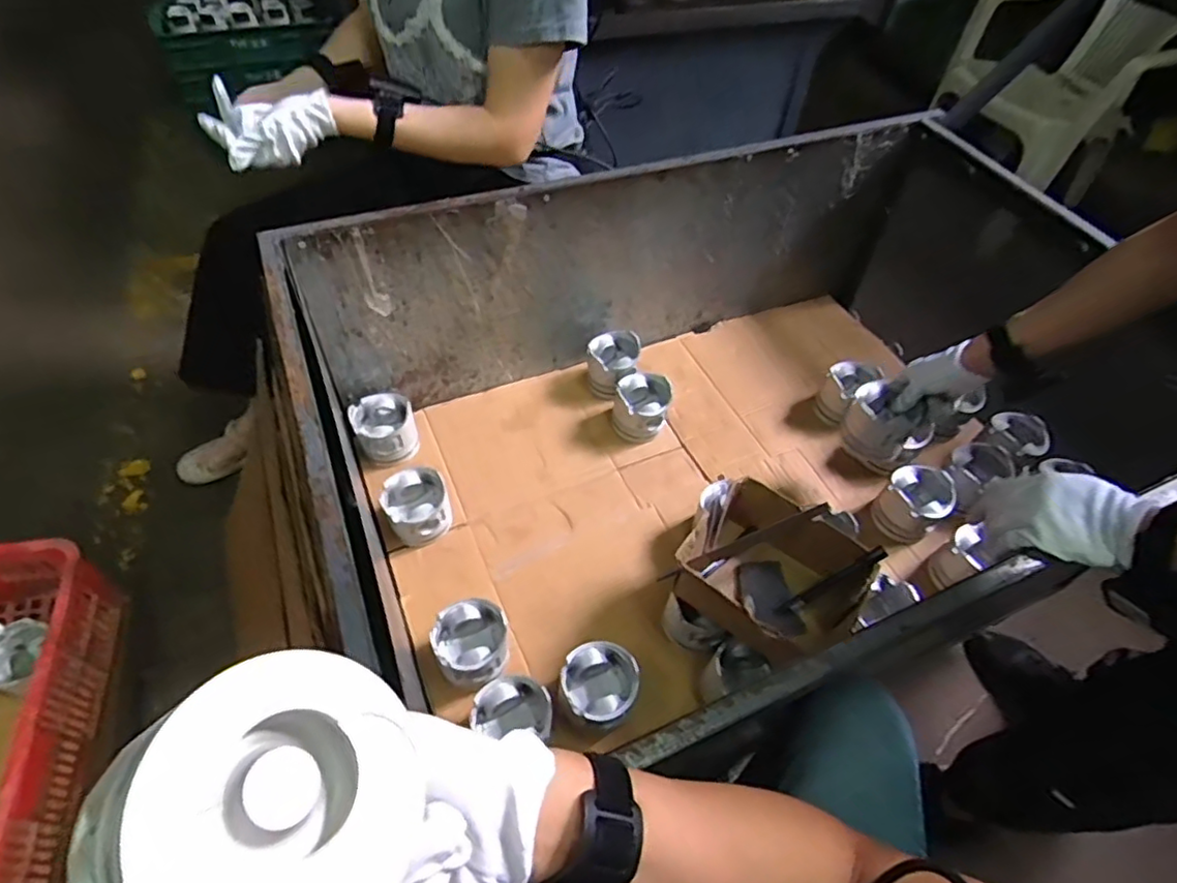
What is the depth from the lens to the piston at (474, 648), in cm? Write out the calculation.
Edges: (469, 598), (469, 688)
Real span parallel to the image plane ≈ 11.5 cm
Span in the image = 688 - 598 = 90 px
Focal length ≈ 640 px
Distance from the camera = focal length × real span / span in the image = 640 × 11.5 / 90 = 81.8 cm
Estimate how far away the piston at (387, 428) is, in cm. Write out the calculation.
Edges: (374, 393), (394, 464)
Real span parallel to the image plane ≈ 11.8 cm
Span in the image = √((394 - 374)² + (464 - 393)²) = 74 px
Distance from the camera = focal length × real span / span in the image = 640 × 11.8 / 74 = 102.1 cm
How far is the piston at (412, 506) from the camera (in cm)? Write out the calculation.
Edges: (402, 470), (432, 541)
Real span parallel to the image plane ≈ 11.4 cm
Span in the image = √((432 - 402)² + (541 - 470)²) = 77 px
Distance from the camera = focal length × real span / span in the image = 640 × 11.4 / 77 = 94.8 cm
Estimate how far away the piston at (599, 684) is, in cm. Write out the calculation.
Edges: (600, 640), (600, 728)
Real span parallel to the image plane ≈ 10.9 cm
Span in the image = 728 - 640 = 88 px
Distance from the camera = focal length × real span / span in the image = 640 × 10.9 / 88 = 79.3 cm
